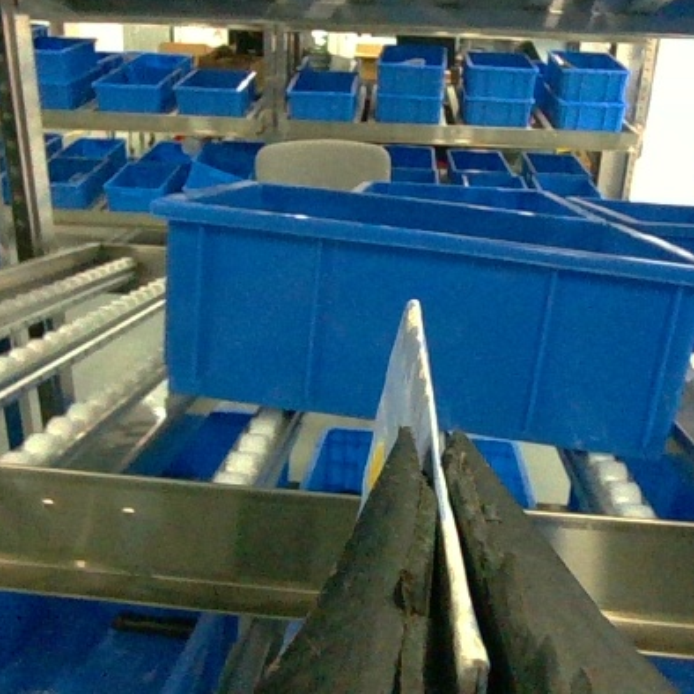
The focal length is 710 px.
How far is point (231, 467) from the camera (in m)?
0.556
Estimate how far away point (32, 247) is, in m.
1.235
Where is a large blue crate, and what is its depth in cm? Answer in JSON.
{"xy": [293, 279], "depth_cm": 59.2}
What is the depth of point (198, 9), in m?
1.200
